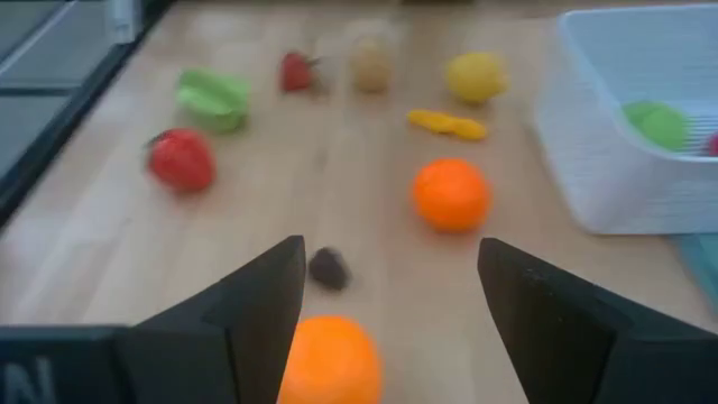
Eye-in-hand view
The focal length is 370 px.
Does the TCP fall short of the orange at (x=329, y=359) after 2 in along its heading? no
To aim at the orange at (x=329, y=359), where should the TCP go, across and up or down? For the TCP to aim directly at the orange at (x=329, y=359), the required in-plane correction is 1 in left and 3 in down.
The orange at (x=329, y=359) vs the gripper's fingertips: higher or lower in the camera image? In the camera image, the orange at (x=329, y=359) appears lower than the gripper's fingertips.
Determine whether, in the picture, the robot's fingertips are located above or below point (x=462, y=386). The robot's fingertips appear above point (x=462, y=386) in the picture.
